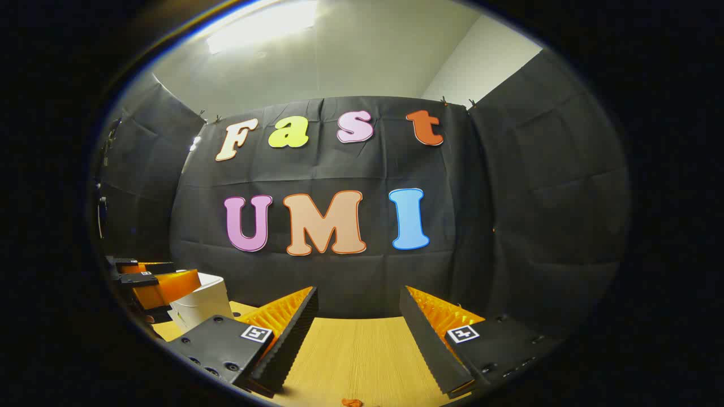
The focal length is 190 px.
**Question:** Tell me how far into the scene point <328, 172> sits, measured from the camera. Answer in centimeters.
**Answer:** 75.4 centimeters.

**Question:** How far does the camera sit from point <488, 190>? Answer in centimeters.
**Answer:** The camera is 68.8 centimeters from point <488, 190>.

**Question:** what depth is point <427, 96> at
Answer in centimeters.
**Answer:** 155.2 centimeters or so.

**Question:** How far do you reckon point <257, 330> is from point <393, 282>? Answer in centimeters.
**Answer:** It's about 65.1 centimeters.

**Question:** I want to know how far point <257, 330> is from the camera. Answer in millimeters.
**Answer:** Depth: 66 millimeters.

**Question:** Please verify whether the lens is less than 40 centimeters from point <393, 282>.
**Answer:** No

